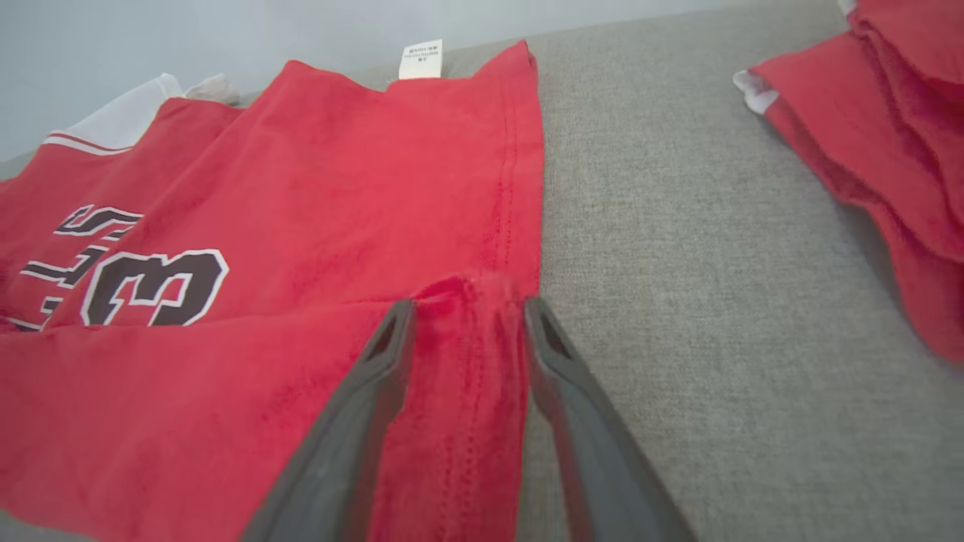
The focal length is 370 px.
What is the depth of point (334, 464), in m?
0.065
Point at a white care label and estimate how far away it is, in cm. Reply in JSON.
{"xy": [419, 65], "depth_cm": 22.2}
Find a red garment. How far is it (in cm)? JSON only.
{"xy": [336, 200], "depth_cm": 17.6}
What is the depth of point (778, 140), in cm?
14.2
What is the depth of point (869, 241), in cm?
11.4
